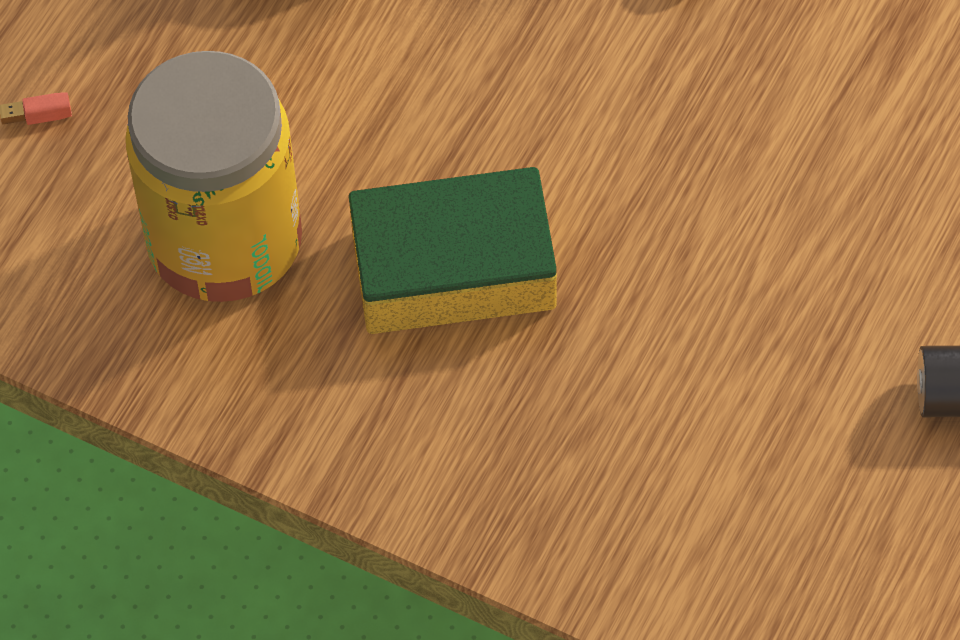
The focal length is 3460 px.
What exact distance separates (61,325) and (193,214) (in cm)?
11.0

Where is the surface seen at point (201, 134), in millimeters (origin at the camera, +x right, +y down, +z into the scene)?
(-125, -83, 1554)

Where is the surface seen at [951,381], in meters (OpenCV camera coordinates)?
(0.215, 0.028, 1.576)

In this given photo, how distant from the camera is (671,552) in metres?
1.571

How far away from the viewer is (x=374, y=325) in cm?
162.2

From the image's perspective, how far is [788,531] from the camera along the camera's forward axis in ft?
5.167

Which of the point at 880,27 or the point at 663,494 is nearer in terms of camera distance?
the point at 663,494

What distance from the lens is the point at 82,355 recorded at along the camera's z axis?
1629 mm

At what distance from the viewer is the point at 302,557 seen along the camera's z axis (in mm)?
2505

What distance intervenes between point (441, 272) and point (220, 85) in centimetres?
13.6

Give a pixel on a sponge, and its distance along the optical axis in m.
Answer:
(453,250), 1.610 m

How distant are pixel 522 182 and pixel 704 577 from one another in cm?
20.9

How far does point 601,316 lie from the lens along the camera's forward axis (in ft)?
5.358

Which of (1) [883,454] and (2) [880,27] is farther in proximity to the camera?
(2) [880,27]

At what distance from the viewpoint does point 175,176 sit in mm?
1547

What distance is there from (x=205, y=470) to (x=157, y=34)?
0.246 m

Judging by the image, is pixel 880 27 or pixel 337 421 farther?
pixel 880 27

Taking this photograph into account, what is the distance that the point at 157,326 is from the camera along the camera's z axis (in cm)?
163.5
